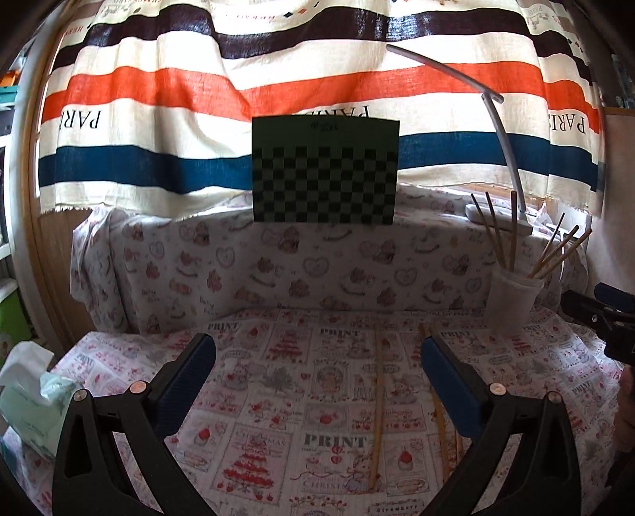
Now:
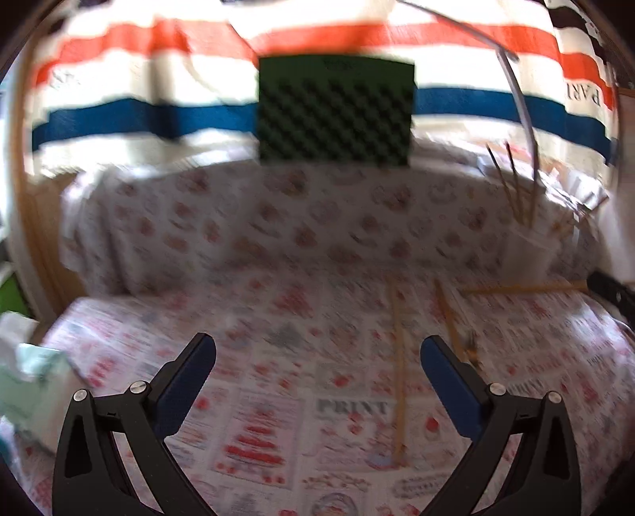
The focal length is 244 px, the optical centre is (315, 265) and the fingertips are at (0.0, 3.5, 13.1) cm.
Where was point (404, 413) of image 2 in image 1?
[380, 447]
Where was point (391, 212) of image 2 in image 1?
[378, 265]
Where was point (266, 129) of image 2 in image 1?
[261, 189]
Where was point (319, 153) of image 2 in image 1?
[310, 213]
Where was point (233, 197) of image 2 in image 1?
[233, 250]
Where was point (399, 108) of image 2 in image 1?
[383, 167]
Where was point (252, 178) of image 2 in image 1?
[250, 235]
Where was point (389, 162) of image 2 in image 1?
[375, 221]
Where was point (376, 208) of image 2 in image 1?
[364, 261]
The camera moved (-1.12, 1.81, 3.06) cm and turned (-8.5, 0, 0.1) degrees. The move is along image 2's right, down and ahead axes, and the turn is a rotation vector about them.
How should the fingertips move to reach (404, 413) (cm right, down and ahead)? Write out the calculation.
Same point in image 1: (380, 447)
Lens distortion: large, but it has little effect on this depth
Corrected for the turn = (380, 447) rotated by (8.5, 0, -0.1) degrees = (374, 396)
Disparity in x = 374 - 404 = -30 px
Pixels from centre = 374 - 315 = 59 px
Depth = (focal length · move right - pixels from centre · move ahead) / disparity = (244 · (-1.12) - 59 · 3.06) / (-30) = (-273.28 - 180.54) / (-30) = -453.82 / (-30) = 15.1 cm
Right of the camera ≈ 6.7 cm
Down from the camera ≈ 11.2 cm
From the fingertips = (right, down, depth) - fingertips = (6.7, 11.2, 15.1) - (0.0, 3.5, 13.1) = (6.7, 7.7, 2.0) cm
Between the fingers? no
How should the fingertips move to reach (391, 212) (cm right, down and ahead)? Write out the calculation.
Same point in image 1: (378, 265)
Lens distortion: too large to triangulate
Depth ≈ 30.1 cm
Right of the camera ≈ 9.8 cm
Down from the camera ≈ -6.8 cm
From the fingertips = (right, down, depth) - fingertips = (9.8, -6.8, 30.1) - (0.0, 3.5, 13.1) = (9.8, -10.3, 17.0) cm
Between the fingers? no
